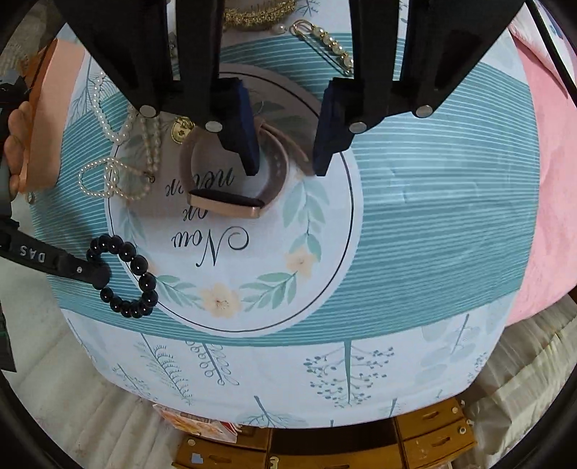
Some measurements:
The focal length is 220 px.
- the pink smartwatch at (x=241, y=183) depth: 133 millimetres
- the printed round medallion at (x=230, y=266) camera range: 149 millimetres
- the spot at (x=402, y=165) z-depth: 125 millimetres
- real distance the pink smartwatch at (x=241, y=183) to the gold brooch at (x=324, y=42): 108 millimetres
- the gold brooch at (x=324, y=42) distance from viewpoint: 105 millimetres
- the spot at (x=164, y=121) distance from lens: 125 millimetres
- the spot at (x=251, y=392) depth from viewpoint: 188 millimetres
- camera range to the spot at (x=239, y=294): 154 millimetres
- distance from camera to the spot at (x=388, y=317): 153 millimetres
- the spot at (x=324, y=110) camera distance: 78 millimetres
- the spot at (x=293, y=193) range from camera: 134 millimetres
